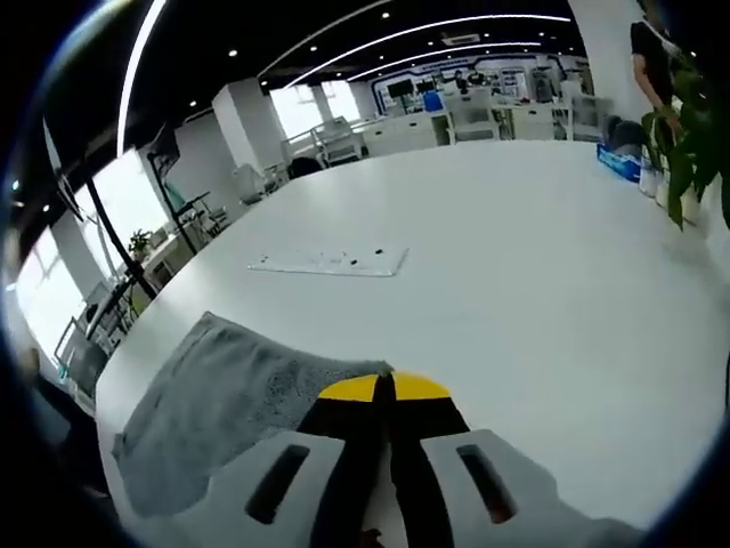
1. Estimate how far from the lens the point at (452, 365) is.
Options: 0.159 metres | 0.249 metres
0.159 metres
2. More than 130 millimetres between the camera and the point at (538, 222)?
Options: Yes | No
Yes
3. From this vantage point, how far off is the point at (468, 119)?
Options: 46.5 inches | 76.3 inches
76.3 inches
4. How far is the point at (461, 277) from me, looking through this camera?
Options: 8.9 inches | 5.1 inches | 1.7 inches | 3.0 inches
8.9 inches
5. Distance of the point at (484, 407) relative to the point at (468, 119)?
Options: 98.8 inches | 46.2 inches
98.8 inches
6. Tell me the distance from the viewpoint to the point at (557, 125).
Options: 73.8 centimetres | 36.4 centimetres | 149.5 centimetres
149.5 centimetres
